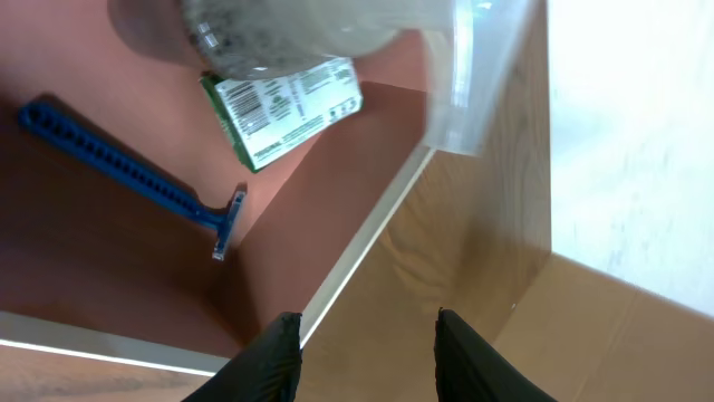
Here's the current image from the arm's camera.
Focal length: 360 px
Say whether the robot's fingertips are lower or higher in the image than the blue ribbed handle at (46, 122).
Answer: The robot's fingertips are lower in the image.
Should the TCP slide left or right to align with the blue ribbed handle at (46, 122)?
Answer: I'd say left.
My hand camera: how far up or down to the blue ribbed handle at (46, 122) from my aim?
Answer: Roughly 3.4cm up.
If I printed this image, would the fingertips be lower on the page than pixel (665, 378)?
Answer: No.
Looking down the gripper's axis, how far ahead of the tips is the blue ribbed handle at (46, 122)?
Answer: Roughly 8.4cm ahead of the tips.
